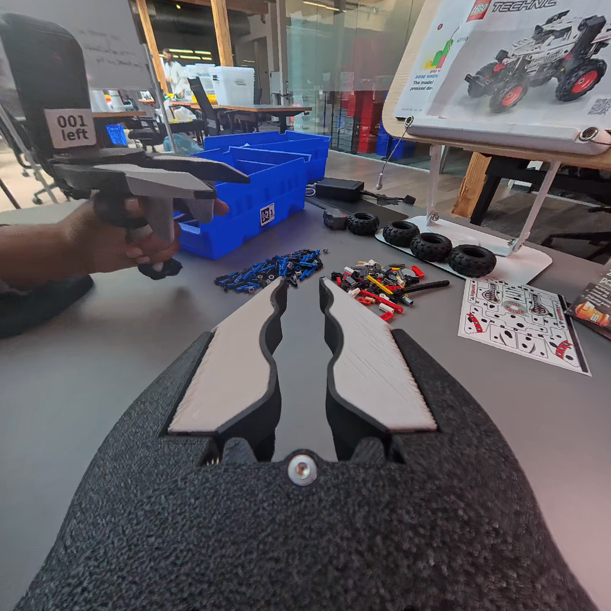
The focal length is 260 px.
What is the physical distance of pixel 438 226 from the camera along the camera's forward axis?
0.463 metres

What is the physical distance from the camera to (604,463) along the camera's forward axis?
171mm

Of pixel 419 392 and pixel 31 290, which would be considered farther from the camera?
pixel 31 290

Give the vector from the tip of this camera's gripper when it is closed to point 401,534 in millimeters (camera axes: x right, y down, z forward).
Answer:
(16, 53, -109)

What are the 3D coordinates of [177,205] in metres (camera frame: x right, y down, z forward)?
(-0.136, -0.107, 0.273)

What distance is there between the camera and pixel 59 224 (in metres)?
0.255

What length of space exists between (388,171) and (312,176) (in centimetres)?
360.3

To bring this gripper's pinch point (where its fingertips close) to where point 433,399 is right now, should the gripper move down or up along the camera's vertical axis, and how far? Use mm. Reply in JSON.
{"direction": "down", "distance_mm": 40}

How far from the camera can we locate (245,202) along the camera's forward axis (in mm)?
389

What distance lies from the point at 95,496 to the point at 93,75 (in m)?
2.683

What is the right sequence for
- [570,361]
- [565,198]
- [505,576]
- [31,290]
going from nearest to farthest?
[505,576]
[570,361]
[31,290]
[565,198]

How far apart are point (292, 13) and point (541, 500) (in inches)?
277.23

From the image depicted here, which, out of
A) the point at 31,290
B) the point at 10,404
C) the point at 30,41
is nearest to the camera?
the point at 30,41

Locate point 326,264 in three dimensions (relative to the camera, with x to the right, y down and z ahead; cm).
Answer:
(3.0, -6.0, 37.5)

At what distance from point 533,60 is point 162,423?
0.434 meters

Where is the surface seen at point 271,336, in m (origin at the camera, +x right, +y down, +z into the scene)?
(-0.013, 0.012, 0.099)

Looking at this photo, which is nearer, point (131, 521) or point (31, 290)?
point (131, 521)

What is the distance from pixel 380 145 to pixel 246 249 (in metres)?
5.232

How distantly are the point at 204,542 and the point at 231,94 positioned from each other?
4.933 metres

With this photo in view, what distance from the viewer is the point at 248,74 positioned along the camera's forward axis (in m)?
3.710

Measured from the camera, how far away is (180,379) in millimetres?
76

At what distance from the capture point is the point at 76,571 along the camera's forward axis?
0.138 ft

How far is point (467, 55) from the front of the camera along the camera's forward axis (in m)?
0.302

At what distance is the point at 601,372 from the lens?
0.227 metres

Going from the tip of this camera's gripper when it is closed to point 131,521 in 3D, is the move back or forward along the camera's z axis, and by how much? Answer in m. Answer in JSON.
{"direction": "back", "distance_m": 0.108}

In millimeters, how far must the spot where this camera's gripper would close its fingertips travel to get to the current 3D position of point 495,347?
217
